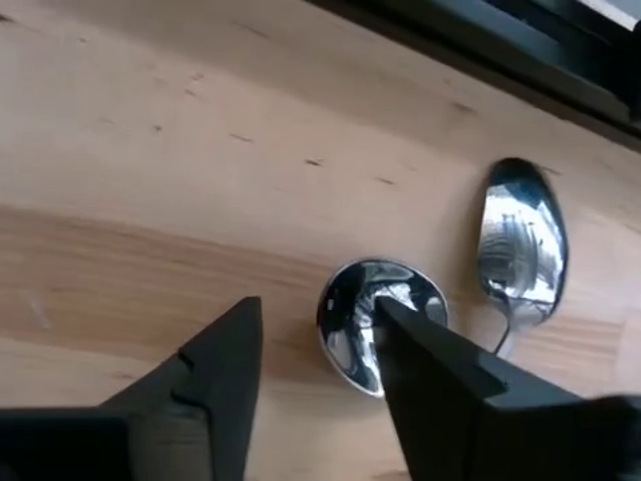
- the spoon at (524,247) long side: 5 cm.
